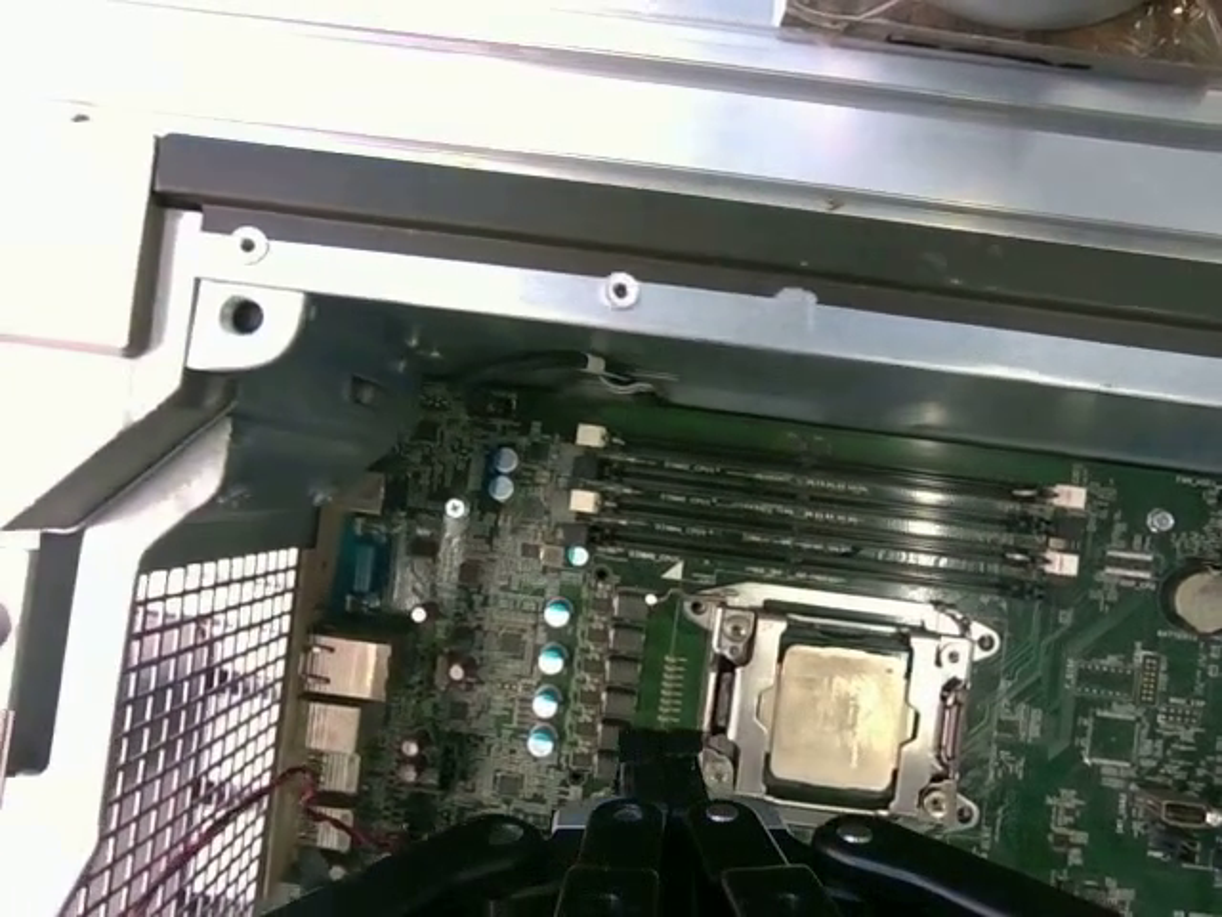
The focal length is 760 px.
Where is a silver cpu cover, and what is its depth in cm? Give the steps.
Location: (837, 692)
Opposite edges: (707, 696), (961, 726)
Apparent span = √((961 − 707)² + (726 − 696)²) = 256 px
Physical span ≈ 8.1 cm
Distance from the camera = focal length × physical span ÷ apparent span = 760 × 8.1 ÷ 256 = 24.0 cm
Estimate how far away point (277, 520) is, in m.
0.195
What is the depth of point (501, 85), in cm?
27.4
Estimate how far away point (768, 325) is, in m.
0.099
